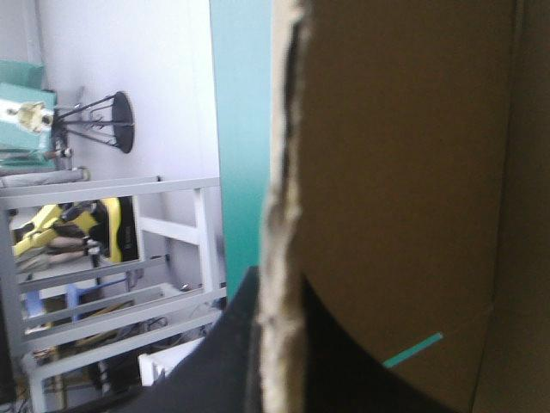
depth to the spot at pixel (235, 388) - 6 centimetres.
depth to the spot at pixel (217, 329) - 8 centimetres.
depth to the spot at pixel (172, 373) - 7 centimetres.
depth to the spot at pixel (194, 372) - 7 centimetres.
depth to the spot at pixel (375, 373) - 7 centimetres.
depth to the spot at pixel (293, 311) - 9 centimetres.
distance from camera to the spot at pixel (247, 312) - 9 centimetres.
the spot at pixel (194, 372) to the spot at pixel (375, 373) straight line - 3 centimetres.
